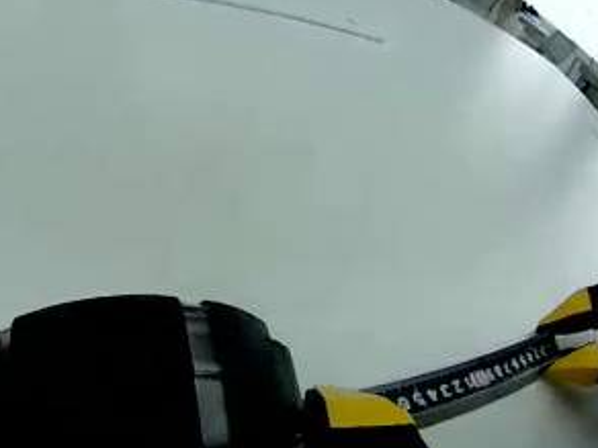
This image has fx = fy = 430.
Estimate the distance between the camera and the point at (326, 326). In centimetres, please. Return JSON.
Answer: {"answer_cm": 20}
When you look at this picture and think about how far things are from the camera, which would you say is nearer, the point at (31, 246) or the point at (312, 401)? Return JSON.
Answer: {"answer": "point at (312, 401)"}
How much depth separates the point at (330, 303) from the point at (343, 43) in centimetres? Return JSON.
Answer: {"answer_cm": 25}
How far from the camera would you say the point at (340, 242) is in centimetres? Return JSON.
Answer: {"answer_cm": 24}
